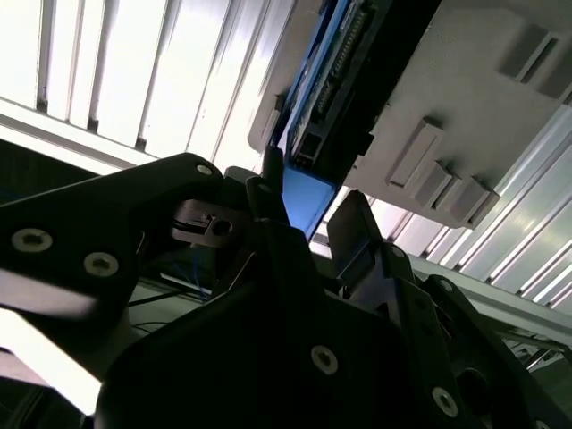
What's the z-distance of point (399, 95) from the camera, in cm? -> Roughly 25.7 centimeters.
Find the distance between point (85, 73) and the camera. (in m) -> 0.265 meters, roughly.
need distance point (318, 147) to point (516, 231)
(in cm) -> About 28.8 centimeters.
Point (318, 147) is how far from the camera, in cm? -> I'd say 12.6 centimeters.
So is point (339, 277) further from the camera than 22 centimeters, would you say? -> No.
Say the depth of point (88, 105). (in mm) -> 276 millimeters or so.
